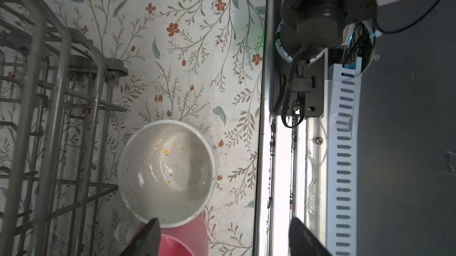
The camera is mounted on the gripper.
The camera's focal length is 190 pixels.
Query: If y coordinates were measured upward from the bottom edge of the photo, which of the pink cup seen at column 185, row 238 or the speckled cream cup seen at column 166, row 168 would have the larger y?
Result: The speckled cream cup.
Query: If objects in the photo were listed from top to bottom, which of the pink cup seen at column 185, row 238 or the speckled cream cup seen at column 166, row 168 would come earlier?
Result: The speckled cream cup.
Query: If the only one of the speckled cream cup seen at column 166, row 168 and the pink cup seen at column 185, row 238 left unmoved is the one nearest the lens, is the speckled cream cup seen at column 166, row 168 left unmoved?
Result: No.
